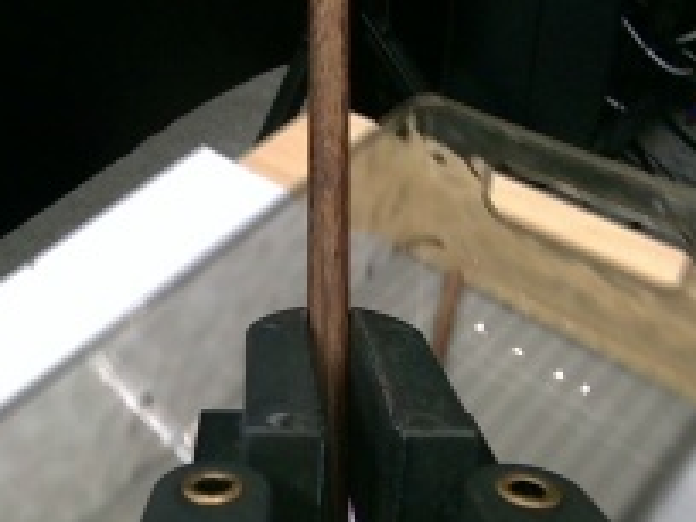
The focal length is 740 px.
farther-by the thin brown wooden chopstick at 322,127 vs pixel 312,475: 31 millimeters
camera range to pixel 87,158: 1324 millimeters
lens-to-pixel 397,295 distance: 337 millimeters
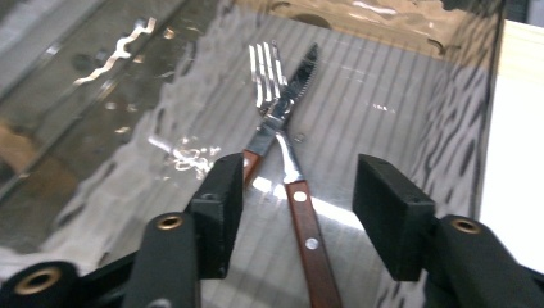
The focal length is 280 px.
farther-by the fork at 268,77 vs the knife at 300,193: 46 millimeters
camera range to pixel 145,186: 180 millimeters
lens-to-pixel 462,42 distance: 181 millimeters
